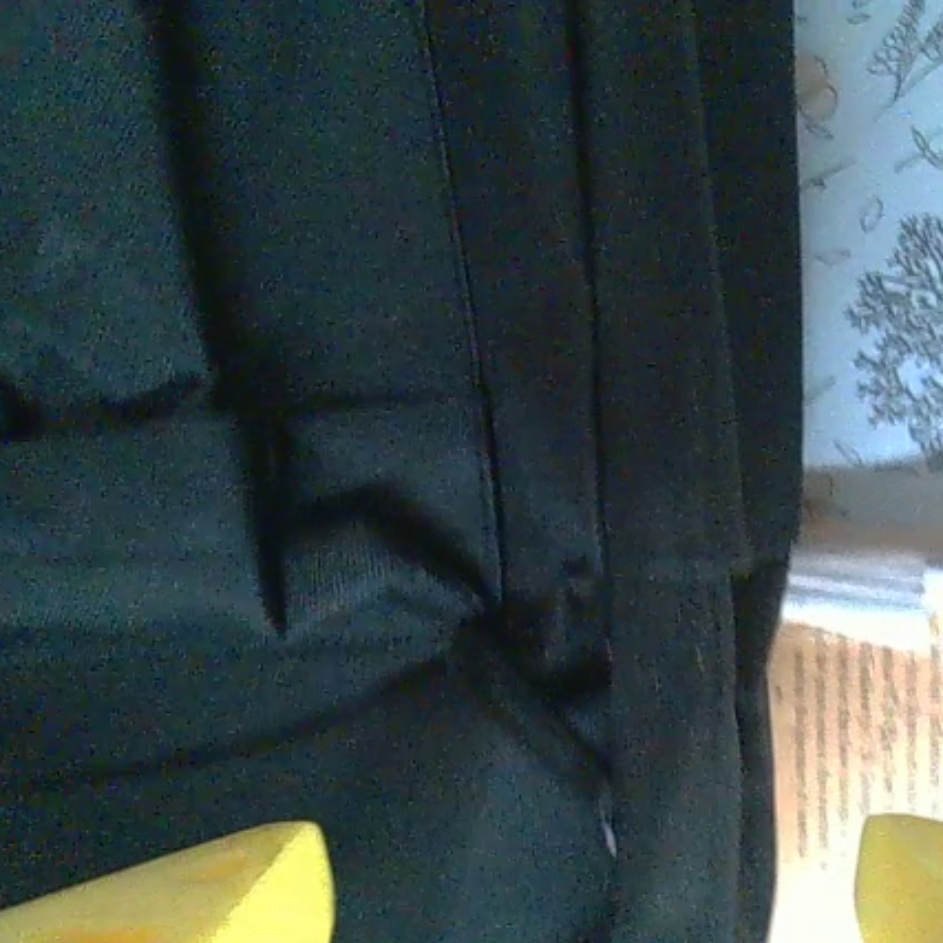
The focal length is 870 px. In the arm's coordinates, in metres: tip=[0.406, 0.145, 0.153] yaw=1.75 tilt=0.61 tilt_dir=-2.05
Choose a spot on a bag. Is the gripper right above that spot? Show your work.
Bag: at (338, 391)
Going straight down, the gripper lands at: (706, 759)
Offset right in the image ≈ -0.078 m
Offset up in the image ≈ 0.057 m
Image right, in the arm's axes = (cos(yaw), sin(yaw)) = (cos(1.75), sin(1.75)) = (-0.178, 0.984)
Image up, in the arm's axes = (-sin(yaw), cos(yaw)) = (-0.984, -0.178)
Move = offset right × image right + offset up × image up = -0.078 × (-0.178, 0.984) + 0.057 × (-0.984, -0.178) = (-0.042, -0.087) m
Goal = tip + move = (0.406, 0.145) + (-0.042, -0.087) = (0.364, 0.058) m
Length of the move = √((-0.042)² + (-0.087)²) = 0.097 m
Lined up (within 0.02 m)? 0.097 ≥ 0.02, so no
